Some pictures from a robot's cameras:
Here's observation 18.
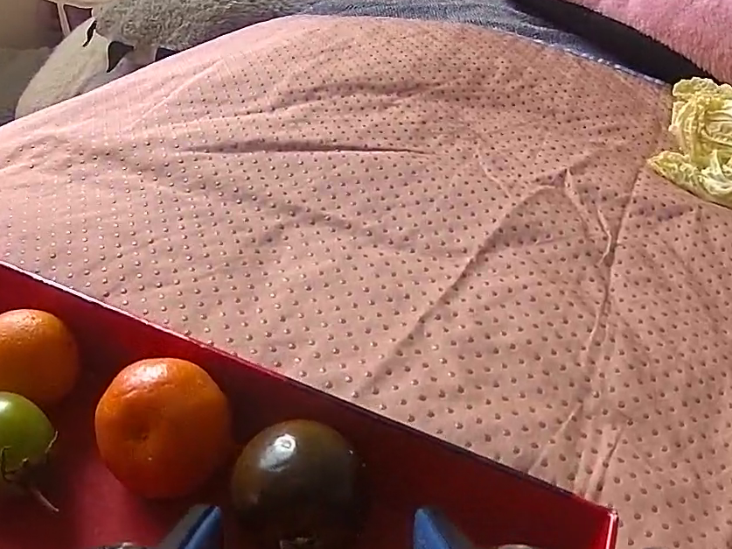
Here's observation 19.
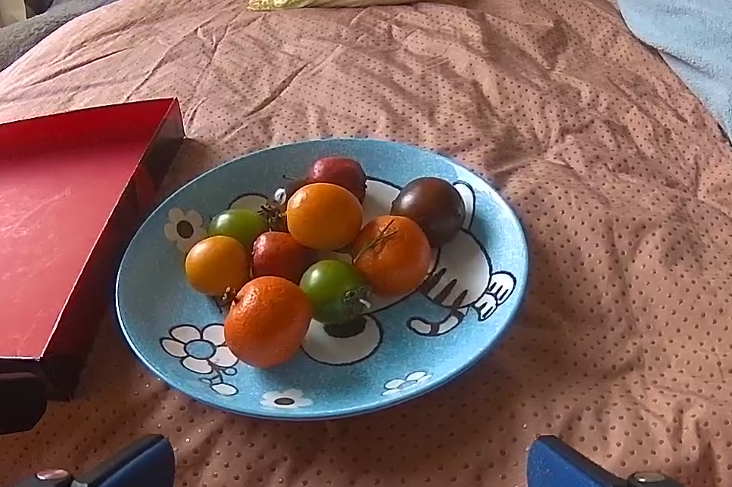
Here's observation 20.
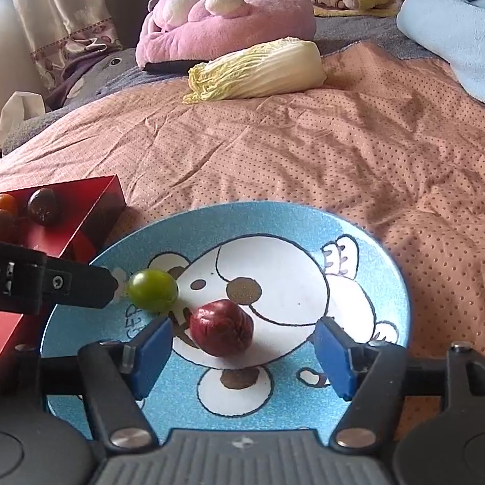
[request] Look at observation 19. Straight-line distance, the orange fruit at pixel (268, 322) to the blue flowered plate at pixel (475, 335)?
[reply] 0.089 metres.
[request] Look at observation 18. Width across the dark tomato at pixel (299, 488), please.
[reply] 0.036 metres.
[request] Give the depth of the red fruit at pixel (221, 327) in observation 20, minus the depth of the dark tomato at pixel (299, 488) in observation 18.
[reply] 0.033 metres.
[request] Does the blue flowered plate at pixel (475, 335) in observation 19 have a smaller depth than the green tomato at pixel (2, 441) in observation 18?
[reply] No.
